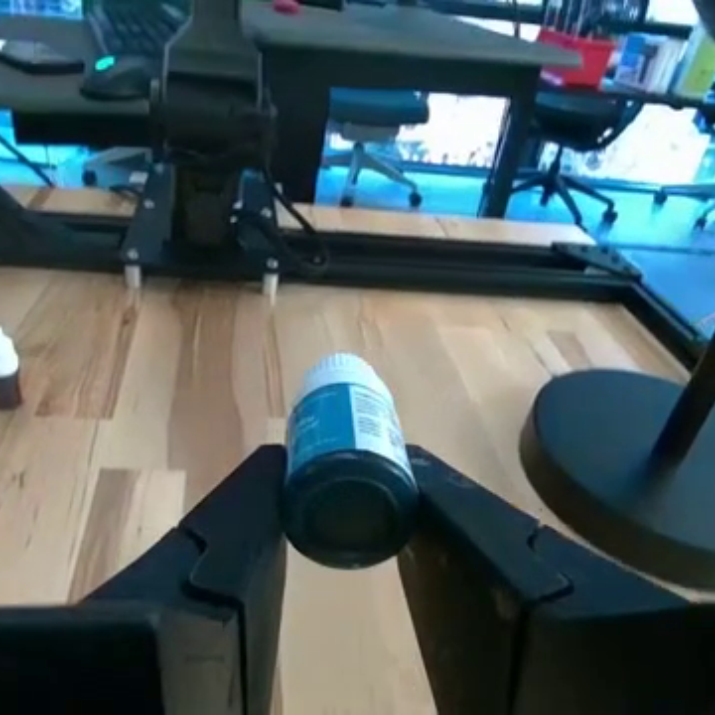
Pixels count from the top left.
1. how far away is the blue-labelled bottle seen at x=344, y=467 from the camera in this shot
8.6 cm
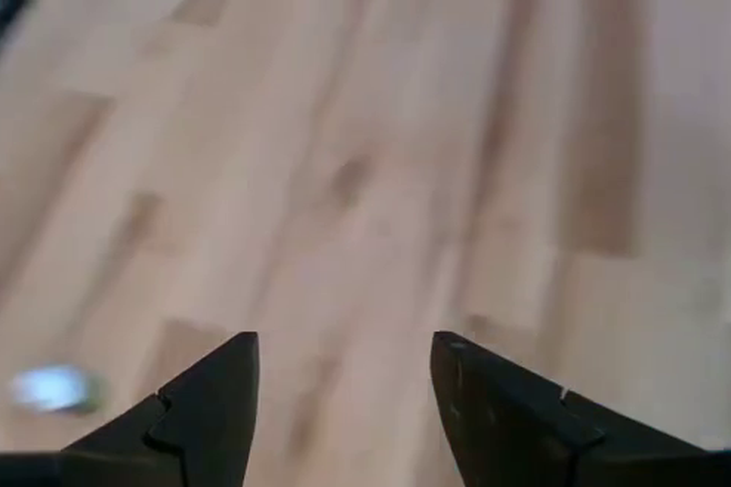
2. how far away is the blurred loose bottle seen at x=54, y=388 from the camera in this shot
19.6 cm
